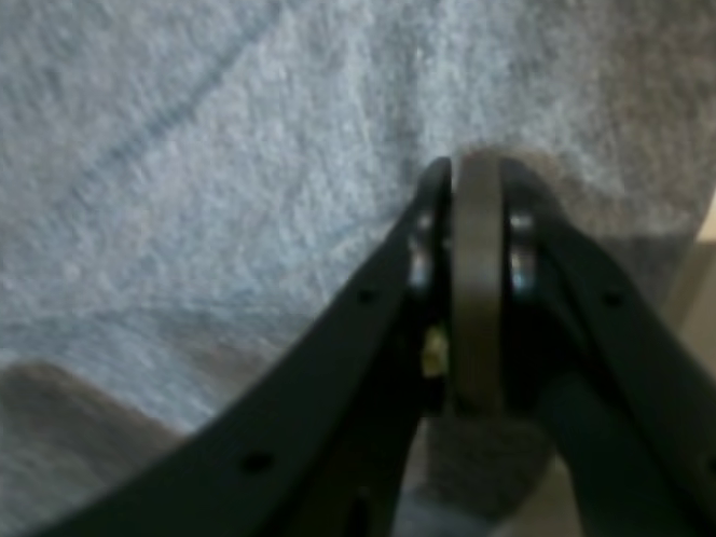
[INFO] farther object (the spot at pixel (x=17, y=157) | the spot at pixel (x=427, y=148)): The spot at pixel (x=17, y=157).
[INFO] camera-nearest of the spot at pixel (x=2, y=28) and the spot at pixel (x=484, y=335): The spot at pixel (x=484, y=335).
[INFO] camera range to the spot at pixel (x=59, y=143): 15.2 cm.
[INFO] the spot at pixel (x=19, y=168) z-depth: 15.8 cm.
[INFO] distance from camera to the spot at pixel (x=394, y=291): 8.6 cm.
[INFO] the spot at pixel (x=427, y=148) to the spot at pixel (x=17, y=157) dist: 10.1 cm.
